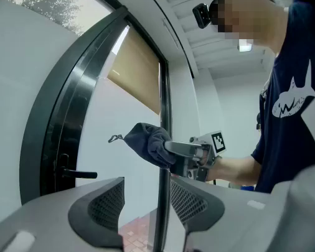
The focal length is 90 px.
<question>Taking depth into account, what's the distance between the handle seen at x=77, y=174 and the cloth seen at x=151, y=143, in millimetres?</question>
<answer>252</answer>
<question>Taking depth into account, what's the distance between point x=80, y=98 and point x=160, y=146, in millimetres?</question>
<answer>346</answer>
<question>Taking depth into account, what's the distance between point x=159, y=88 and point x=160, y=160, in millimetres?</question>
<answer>901</answer>
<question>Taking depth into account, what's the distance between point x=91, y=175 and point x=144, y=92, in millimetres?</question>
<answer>642</answer>
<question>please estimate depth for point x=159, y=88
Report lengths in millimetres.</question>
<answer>990</answer>
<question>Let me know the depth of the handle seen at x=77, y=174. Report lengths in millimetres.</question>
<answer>204</answer>
